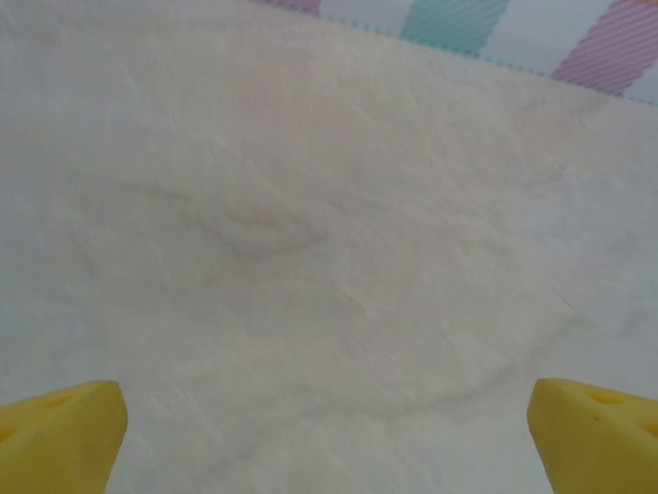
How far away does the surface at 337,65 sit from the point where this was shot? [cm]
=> 36.6 centimetres from the camera.
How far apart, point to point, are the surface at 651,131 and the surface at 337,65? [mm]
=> It's about 337 millimetres.
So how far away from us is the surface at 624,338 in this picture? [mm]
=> It's about 299 millimetres away.
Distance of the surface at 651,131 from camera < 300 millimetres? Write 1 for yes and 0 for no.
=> 0
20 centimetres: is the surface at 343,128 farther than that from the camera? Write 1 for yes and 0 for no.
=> 1
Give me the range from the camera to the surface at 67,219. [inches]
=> Its depth is about 10.0 inches.
